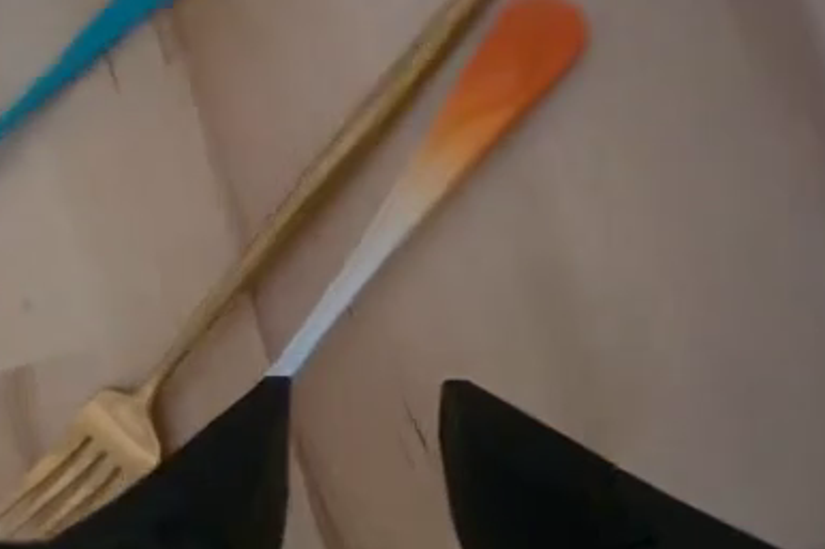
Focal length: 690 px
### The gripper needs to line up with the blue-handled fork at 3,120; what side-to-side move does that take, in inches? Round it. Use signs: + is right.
-4

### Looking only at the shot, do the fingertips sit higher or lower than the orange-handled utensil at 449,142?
lower

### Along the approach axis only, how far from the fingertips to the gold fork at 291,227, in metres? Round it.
0.07

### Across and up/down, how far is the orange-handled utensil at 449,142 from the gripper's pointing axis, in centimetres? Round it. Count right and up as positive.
(2, 3)

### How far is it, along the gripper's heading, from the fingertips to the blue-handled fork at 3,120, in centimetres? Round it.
10

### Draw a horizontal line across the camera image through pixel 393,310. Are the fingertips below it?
yes

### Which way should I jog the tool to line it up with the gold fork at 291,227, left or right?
left

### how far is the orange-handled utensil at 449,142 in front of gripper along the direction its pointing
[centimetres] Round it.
7

